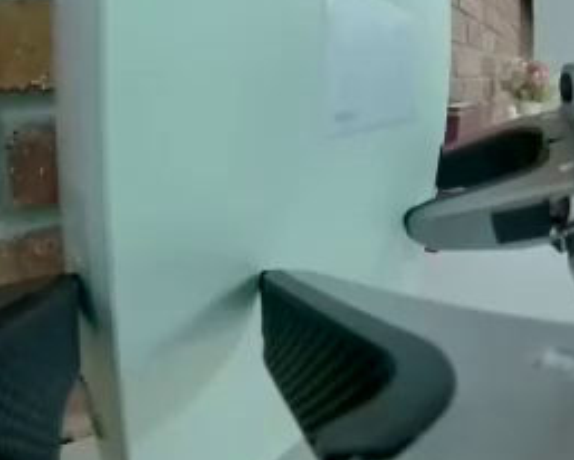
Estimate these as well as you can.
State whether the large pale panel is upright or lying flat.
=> upright
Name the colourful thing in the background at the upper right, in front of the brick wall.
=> a bunch of flowers
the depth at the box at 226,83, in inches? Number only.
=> 2.9
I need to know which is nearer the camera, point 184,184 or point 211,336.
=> point 184,184
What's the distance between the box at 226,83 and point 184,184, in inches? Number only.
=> 1.0
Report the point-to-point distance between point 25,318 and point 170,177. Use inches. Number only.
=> 1.8
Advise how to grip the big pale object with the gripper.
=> pinch it gently by its side edge
